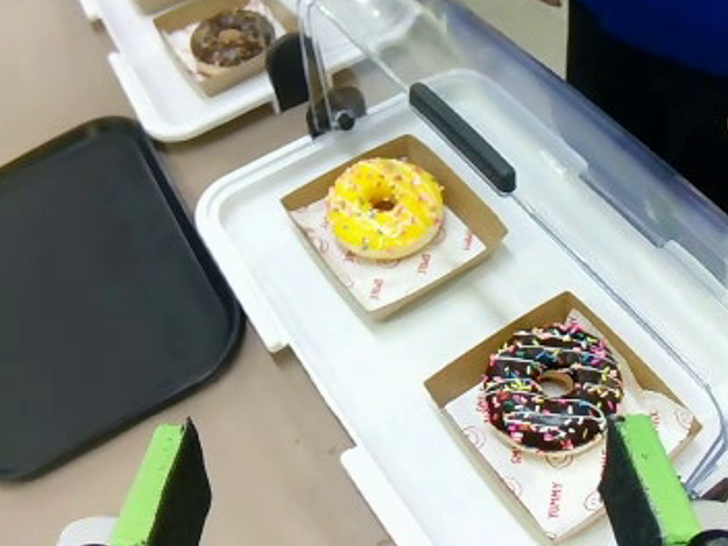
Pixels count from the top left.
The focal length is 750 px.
[request] Which is closer to the camera if you compare the spot at (172, 11) and the spot at (389, 356)?
[reply] the spot at (389, 356)
[request] Judge whether the spot at (518, 536) lies more than 90 centimetres away from the camera.
[reply] no
[request] From where the camera stands, is the spot at (255, 156) or the spot at (478, 470) closer?
[reply] the spot at (478, 470)
[request] Guess how far the spot at (73, 166) is from the lens. A rough figure will do.
[reply] 72 centimetres
[request] At what distance from the camera does the spot at (400, 507) appear? A rough figure will do.
[reply] 45 centimetres
[request] What's the straight distance from the spot at (172, 11) over to the spot at (255, 156)? A rough figure will do.
[reply] 25 centimetres
